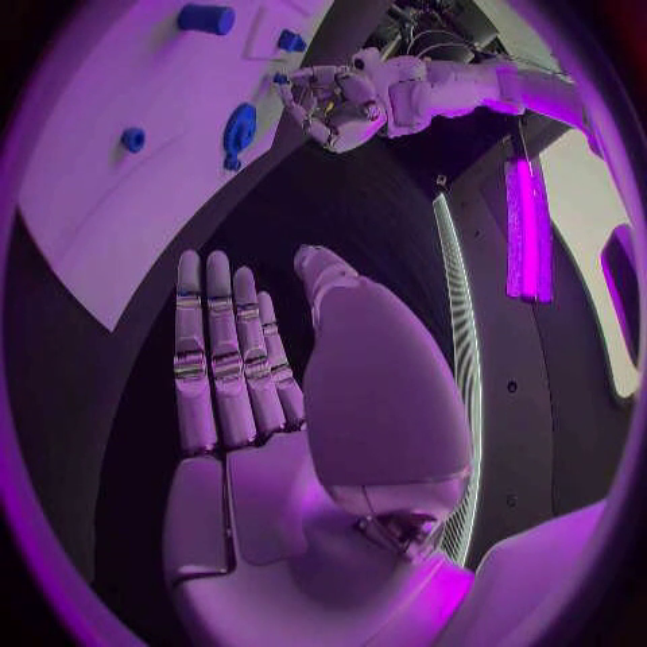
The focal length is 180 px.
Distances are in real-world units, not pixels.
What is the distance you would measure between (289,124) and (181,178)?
35.4 cm

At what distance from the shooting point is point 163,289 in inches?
8.59

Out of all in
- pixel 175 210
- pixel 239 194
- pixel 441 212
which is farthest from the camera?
pixel 441 212

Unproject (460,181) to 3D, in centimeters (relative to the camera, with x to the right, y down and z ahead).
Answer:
(225.1, -181.0, 200.0)

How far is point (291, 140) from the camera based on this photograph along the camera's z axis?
1.414 feet

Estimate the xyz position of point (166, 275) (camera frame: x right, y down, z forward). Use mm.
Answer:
(-230, -58, 213)

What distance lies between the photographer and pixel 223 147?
0.176 m

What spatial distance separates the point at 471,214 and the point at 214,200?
2.849 meters

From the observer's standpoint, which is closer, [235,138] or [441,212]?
[235,138]

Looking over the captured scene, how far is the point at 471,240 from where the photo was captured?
5.578 ft

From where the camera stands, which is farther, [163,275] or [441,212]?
[441,212]

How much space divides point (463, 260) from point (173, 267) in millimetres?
2636

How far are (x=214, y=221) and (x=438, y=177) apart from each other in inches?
135.87

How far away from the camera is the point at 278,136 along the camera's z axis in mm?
338

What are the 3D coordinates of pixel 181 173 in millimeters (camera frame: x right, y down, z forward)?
(-146, -128, 134)

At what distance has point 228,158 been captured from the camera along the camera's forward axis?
0.197 metres

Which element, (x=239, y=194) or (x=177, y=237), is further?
(x=239, y=194)

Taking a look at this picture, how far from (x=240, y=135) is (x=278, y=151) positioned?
0.919 feet

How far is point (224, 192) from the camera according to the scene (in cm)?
27.3

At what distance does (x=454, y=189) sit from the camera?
2111 mm

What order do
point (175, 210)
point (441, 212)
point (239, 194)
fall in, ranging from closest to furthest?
point (175, 210) < point (239, 194) < point (441, 212)

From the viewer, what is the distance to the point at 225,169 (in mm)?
208

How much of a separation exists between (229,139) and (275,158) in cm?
29.3
